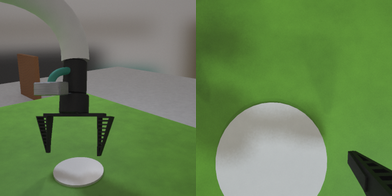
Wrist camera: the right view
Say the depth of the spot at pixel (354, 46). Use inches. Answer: 6.4 in
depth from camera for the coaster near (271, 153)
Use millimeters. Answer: 145 mm
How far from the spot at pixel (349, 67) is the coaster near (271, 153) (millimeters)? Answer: 106 mm
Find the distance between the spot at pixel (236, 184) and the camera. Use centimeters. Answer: 14.3 cm
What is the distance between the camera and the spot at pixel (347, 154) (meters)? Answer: 0.142 m
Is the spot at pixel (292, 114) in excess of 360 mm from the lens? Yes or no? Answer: No
